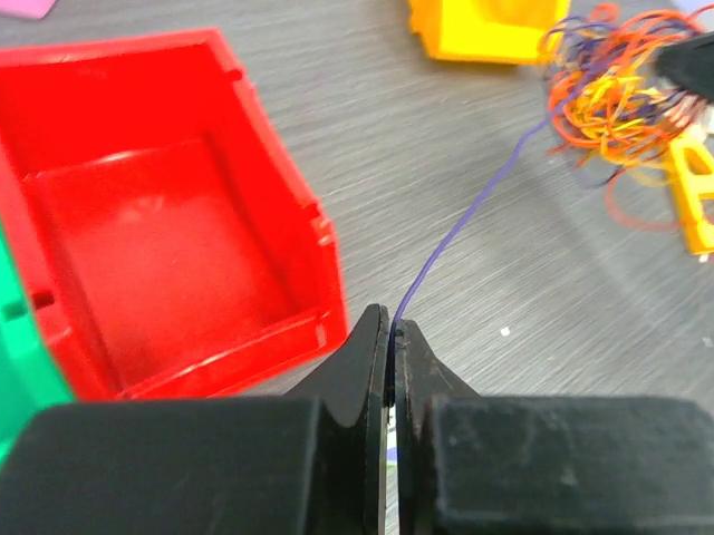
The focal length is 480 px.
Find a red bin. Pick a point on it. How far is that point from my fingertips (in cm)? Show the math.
Where the fingertips would meet: pixel (392, 328), depth ≈ 14.9 cm
Red bin: pixel (167, 225), depth ≈ 28.4 cm
Ahead = object depth − fingertip depth = 28.4 − 14.9 = 13.5 cm
Right of the fingertips ≈ -13.6 cm
Down from the fingertips ≈ -4.4 cm
Distance = √(ahead² + right² + down²) = √(13.5² + (-13.6)² + (-4.4)²) = 19.7 cm
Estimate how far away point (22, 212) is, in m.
0.19
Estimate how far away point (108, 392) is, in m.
0.20
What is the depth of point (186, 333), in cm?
26.2
